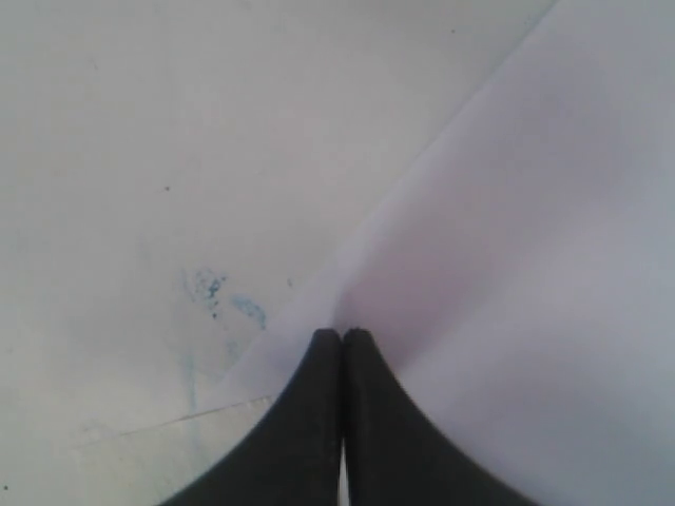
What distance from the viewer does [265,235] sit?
4.74 inches

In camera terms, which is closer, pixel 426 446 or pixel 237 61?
pixel 426 446

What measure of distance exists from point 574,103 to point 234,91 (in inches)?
3.14

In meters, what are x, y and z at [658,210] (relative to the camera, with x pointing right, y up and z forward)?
(0.078, 0.005, 0.127)

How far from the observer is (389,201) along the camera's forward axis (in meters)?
0.122

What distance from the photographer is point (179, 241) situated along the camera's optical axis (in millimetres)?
119

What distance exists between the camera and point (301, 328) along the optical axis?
122 millimetres

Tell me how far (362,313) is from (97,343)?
61 millimetres

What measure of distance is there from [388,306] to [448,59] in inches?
2.35

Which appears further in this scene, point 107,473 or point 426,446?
point 107,473

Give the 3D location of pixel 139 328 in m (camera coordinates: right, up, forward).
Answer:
(-0.045, -0.023, 0.119)

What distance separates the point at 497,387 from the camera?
0.127 meters

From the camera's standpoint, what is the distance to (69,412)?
0.391ft

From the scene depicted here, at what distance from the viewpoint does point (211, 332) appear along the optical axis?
4.75 inches

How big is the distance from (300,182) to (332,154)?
10mm

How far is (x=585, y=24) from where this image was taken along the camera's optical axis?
0.124 meters

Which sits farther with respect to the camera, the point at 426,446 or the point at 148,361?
the point at 148,361

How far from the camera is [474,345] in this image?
0.126 m

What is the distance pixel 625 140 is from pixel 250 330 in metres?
0.100

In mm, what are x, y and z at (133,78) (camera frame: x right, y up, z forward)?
(-45, 34, 117)
